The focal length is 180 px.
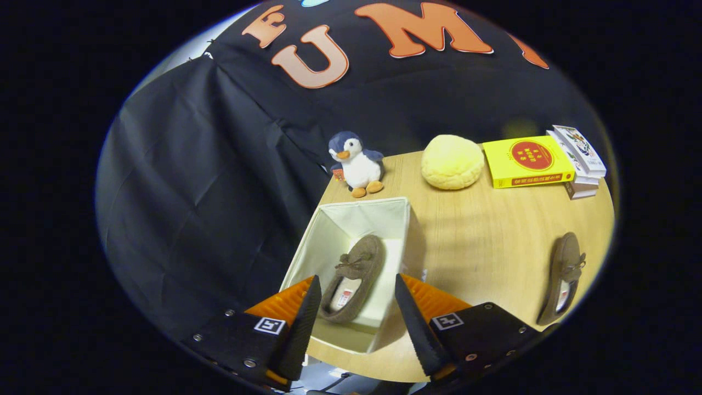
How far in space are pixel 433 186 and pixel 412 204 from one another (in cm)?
9.0

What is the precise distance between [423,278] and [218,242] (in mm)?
796

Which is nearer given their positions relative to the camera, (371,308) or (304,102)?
(371,308)

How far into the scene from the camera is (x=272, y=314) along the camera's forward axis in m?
0.08

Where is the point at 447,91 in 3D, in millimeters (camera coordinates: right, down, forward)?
(289, -409, 405)

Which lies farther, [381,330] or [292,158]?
[292,158]

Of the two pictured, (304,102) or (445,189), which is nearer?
(445,189)

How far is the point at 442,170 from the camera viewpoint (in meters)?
0.38

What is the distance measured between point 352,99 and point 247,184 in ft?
2.07

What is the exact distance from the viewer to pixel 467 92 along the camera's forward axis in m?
0.37

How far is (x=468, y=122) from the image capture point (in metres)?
0.46

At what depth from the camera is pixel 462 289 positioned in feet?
0.89

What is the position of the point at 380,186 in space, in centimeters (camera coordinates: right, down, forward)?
(7.6, -6.4, 55.5)

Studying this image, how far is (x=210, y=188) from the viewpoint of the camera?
0.60m

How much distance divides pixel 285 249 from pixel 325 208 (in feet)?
2.16

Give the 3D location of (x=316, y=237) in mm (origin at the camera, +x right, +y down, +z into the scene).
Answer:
(-77, 73, 338)

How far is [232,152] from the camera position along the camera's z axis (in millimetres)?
677

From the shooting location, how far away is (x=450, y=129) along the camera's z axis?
0.52 meters

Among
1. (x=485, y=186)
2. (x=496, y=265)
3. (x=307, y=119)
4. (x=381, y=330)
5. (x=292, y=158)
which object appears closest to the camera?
(x=381, y=330)

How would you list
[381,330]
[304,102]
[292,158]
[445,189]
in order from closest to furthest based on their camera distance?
[381,330] → [445,189] → [304,102] → [292,158]

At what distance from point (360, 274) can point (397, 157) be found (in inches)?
19.30

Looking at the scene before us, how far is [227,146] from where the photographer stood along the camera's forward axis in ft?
2.13

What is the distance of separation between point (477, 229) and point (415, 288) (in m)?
0.32
